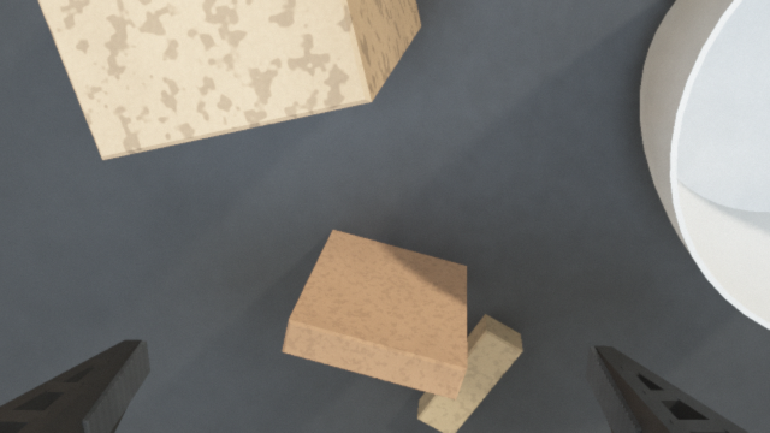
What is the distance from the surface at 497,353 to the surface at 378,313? 2.7 inches
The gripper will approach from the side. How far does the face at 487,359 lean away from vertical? 90 degrees
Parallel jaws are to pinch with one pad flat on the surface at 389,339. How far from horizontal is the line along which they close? 0 degrees
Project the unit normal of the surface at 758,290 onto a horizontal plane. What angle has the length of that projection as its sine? 85 degrees
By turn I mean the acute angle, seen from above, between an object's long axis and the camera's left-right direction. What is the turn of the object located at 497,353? 60 degrees
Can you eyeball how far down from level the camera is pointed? 67 degrees
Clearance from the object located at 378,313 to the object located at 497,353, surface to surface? 0.6 inches
